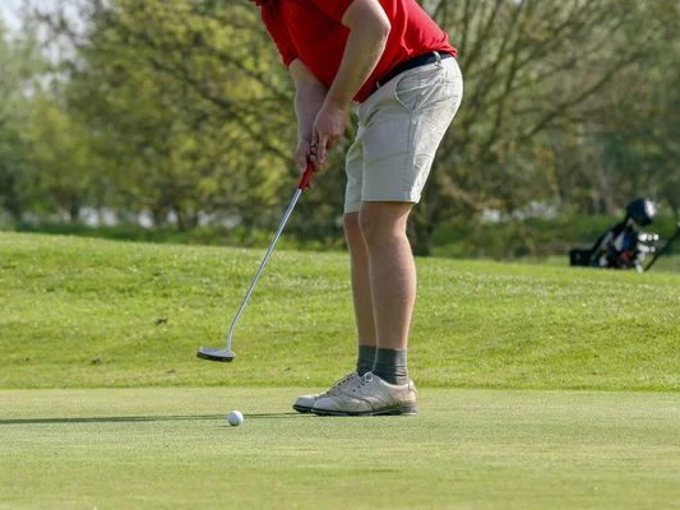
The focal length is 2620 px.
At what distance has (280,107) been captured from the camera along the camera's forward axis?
50350 millimetres

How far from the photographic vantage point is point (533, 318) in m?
22.2

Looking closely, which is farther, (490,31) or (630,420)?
(490,31)

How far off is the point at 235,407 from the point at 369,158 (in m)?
1.58

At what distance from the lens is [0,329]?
23.2 m

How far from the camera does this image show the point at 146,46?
48.8 meters

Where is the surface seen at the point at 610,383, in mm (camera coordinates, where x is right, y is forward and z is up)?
(1688, 16320, -800)

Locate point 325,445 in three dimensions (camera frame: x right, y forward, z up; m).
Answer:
(-0.04, 7.88, -0.57)

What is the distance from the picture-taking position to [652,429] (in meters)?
8.78

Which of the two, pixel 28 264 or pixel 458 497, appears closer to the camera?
pixel 458 497

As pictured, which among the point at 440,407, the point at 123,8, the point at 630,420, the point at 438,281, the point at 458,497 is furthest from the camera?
the point at 123,8

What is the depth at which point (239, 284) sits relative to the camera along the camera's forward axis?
2688cm

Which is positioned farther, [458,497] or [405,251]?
[405,251]

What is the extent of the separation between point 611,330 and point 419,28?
10.0m

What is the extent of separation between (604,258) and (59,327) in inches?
709

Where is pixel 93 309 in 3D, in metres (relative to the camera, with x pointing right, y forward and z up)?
(-2.36, 25.12, -0.52)

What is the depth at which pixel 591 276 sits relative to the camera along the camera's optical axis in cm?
3025

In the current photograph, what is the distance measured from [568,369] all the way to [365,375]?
769 cm

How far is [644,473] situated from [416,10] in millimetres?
5212

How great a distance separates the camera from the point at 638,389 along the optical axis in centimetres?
1538

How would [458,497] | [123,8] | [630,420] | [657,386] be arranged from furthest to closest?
[123,8] > [657,386] > [630,420] > [458,497]

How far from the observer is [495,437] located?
827cm

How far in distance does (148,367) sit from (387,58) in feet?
31.4
